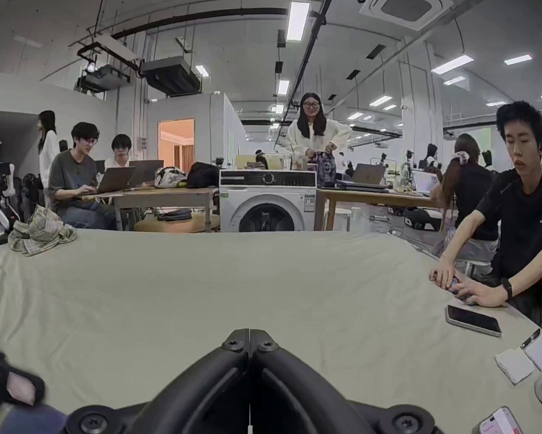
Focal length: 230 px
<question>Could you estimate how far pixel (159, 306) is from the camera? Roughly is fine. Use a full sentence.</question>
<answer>In camera coordinates, pixel (159, 306) has a depth of 395mm.</answer>
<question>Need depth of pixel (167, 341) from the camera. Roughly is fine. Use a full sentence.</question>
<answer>Relative to the camera, pixel (167, 341) sits at a depth of 302mm.</answer>
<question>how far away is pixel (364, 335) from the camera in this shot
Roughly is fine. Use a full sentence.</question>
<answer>The estimated depth of pixel (364, 335) from the camera is 341mm.</answer>
